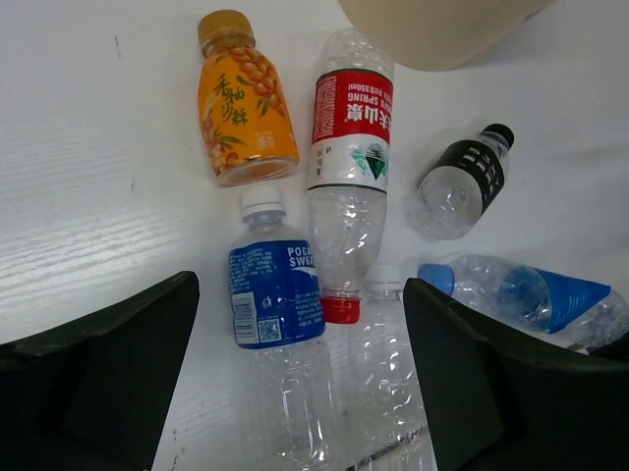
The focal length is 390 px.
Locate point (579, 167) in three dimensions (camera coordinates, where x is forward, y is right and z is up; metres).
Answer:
(0.462, 0.320, 0.087)

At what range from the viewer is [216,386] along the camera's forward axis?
291 mm

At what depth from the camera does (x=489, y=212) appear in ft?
1.327

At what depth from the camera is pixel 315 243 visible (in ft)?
0.973

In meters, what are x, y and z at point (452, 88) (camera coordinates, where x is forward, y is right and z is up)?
(0.396, 0.143, 0.156)

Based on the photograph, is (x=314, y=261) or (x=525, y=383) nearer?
(x=525, y=383)

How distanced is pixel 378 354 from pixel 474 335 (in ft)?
0.885

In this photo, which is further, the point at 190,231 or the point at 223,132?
the point at 190,231

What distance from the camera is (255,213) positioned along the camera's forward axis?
0.277 meters

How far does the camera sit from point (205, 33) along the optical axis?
0.891 feet

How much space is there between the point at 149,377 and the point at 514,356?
9.2 cm

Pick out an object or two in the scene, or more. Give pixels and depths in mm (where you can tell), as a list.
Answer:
- clear bottle (389, 363)
- blue-labelled bottle (275, 294): 251 mm

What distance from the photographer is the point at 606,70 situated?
0.494 metres

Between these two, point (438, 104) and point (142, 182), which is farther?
point (438, 104)

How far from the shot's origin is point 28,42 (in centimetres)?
25.9

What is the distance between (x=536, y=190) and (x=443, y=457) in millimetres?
409

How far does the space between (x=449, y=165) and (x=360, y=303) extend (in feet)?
0.455

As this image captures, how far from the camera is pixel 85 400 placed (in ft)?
0.256
